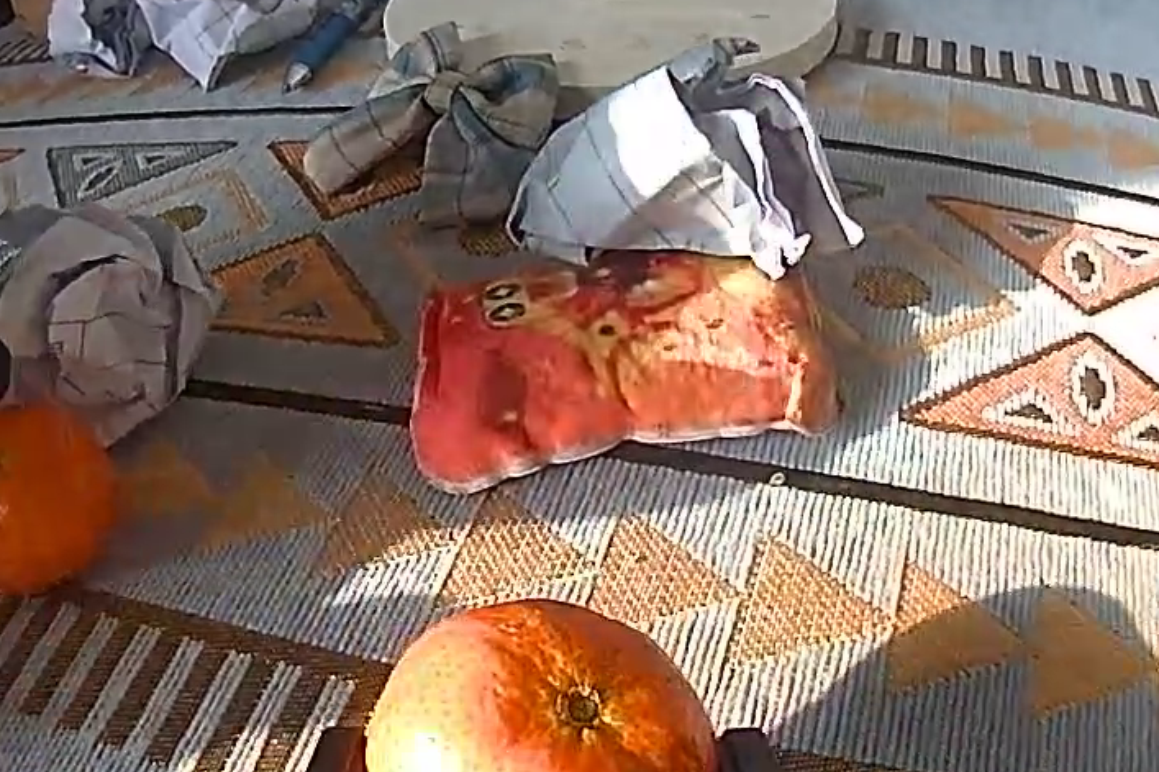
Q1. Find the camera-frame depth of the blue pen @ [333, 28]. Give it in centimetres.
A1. About 33.9 centimetres

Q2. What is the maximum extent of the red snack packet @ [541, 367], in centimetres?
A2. About 8.0 centimetres

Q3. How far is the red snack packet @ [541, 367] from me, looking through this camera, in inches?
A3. About 7.5 inches

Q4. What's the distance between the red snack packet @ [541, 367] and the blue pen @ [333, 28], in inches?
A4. About 8.8 inches

